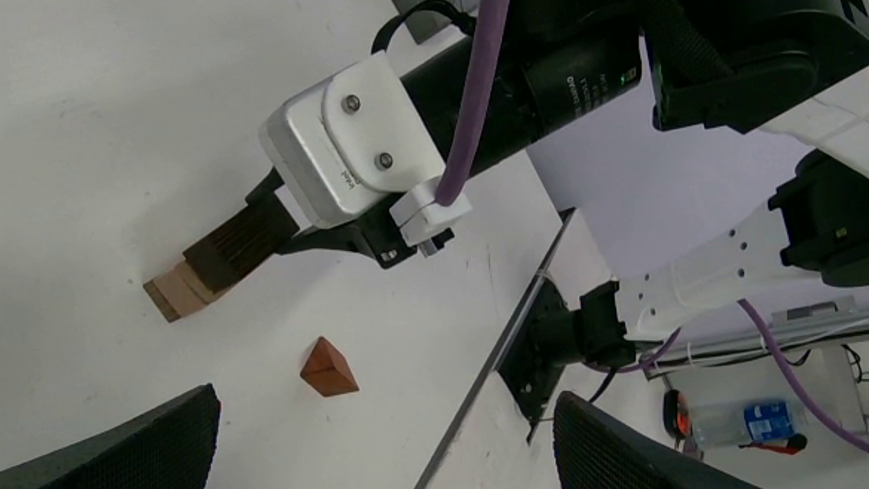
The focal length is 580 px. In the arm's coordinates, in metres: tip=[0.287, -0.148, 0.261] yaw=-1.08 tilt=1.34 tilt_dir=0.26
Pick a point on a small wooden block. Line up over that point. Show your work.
Small wooden block: pixel (326, 370)
Spot straight below the gripper: (63, 472)
Gap right in the picture ~ 0.154 m
Gap up in the picture ~ 0.089 m
Picture right, in the arm's axes = (cos(yaw), sin(yaw)) = (cos(-1.08), sin(-1.08)) = (0.471, -0.882)
Picture up, in the arm's axes = (-sin(yaw), cos(yaw)) = (0.882, 0.471)
Move = gap right * picture right + gap up * picture up = 0.154 * (0.471, -0.882) + 0.089 * (0.882, 0.471) = (0.151, -0.094) m
New position = tip + move = (0.287, -0.148) + (0.151, -0.094) = (0.438, -0.242) m
Distance to move = sqrt(0.151**2 + (-0.094)**2) = 0.178 m
Lined up already (within 0.02 m)? 0.178 >= 0.02, so no
